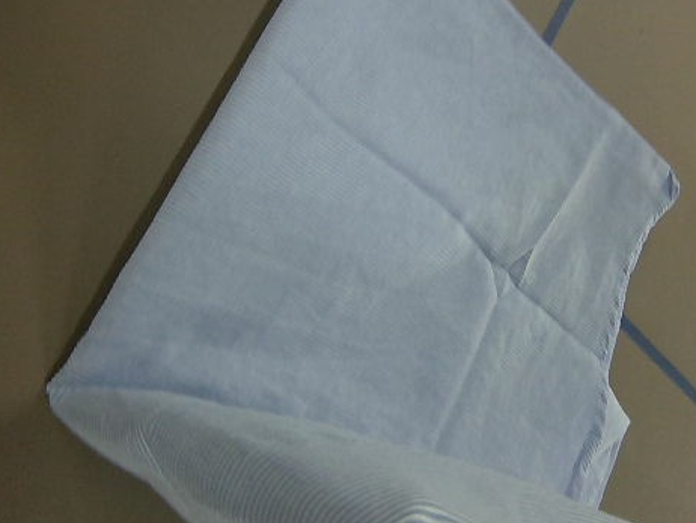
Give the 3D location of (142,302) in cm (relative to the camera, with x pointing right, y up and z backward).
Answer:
(-9.4, -1.9, -32.6)

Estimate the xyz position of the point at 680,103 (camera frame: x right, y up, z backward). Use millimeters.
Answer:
(267, 127, -550)

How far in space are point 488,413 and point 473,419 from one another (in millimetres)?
13

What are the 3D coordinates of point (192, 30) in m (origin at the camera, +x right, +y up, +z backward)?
(-0.074, 0.110, -0.332)

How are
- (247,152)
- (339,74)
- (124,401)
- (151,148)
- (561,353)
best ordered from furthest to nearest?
(561,353)
(339,74)
(247,152)
(151,148)
(124,401)

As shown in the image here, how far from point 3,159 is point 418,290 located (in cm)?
22.8

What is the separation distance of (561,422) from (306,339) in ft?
0.70

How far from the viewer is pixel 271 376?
0.36 metres

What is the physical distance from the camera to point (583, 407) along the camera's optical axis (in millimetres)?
496

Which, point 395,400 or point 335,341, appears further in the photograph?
point 395,400

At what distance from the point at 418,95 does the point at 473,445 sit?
0.718 feet

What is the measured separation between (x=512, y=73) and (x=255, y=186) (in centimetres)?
19.6

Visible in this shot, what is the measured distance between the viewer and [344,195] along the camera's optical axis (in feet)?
1.25

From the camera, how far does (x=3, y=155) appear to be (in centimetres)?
29.3

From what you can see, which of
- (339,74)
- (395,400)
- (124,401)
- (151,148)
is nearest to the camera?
(124,401)

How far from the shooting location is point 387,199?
1.308 feet

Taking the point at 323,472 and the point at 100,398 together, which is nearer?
the point at 323,472

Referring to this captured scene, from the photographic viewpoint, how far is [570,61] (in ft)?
1.56

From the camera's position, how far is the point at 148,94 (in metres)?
0.32

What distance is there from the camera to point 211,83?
0.34 meters

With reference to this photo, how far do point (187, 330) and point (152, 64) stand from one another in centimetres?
12.6

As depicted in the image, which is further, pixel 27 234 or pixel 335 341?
pixel 335 341

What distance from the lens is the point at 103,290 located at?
319mm
